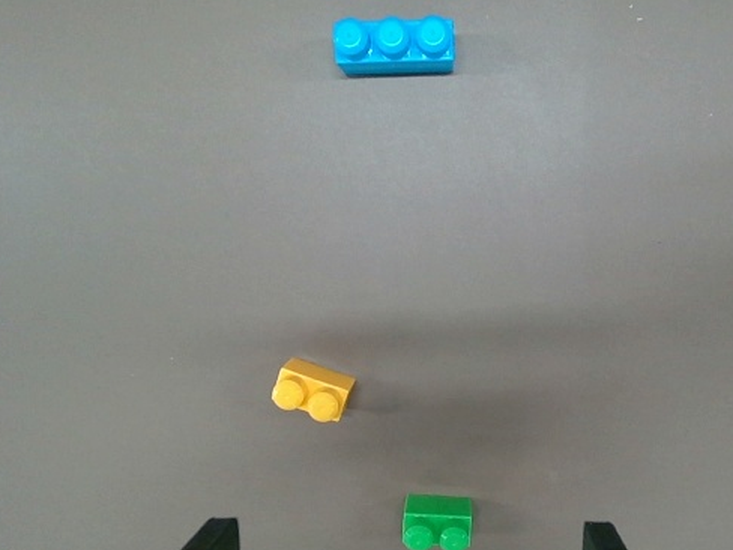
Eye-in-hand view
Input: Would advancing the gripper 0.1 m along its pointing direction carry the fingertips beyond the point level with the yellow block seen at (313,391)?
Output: No.
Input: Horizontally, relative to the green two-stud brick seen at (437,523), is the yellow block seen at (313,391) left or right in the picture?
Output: Left.
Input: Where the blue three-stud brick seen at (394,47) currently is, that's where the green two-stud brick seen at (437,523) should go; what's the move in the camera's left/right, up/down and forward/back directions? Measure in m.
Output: Left 0.032 m; up 0.395 m; back 0.079 m.
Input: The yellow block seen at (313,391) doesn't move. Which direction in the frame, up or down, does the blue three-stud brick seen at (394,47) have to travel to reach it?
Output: Down.
